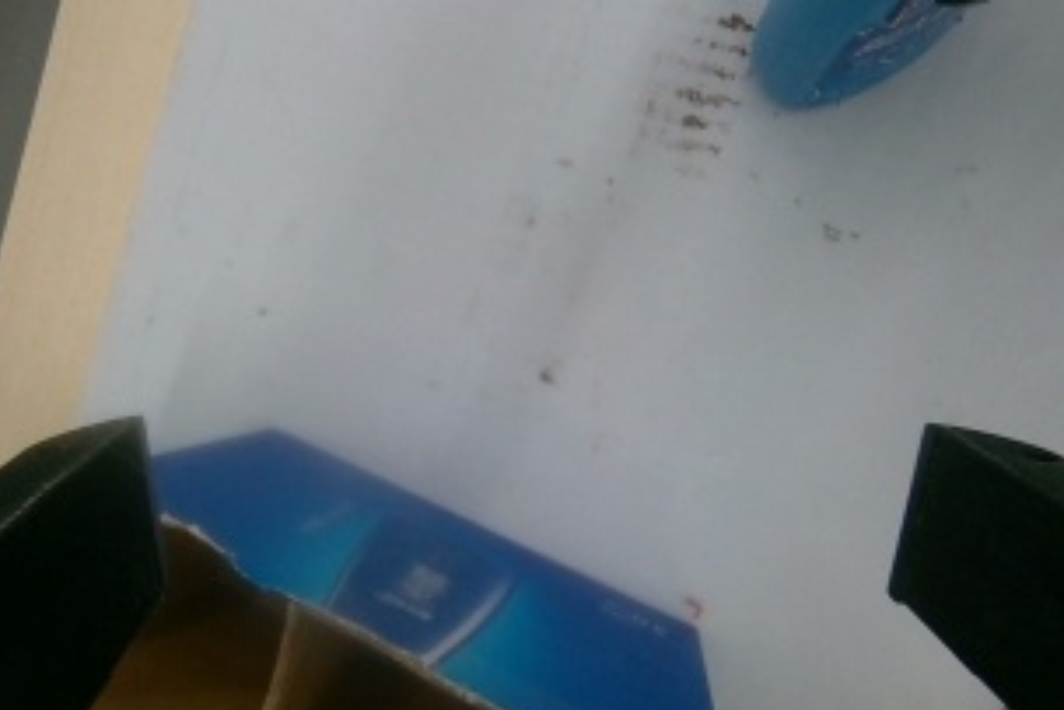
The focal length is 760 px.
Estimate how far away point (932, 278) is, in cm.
33.4
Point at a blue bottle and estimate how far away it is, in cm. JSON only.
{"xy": [831, 43], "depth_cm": 26.3}
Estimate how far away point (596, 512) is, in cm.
38.0
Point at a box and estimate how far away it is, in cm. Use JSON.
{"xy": [390, 683], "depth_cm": 38.9}
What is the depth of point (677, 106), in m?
0.348
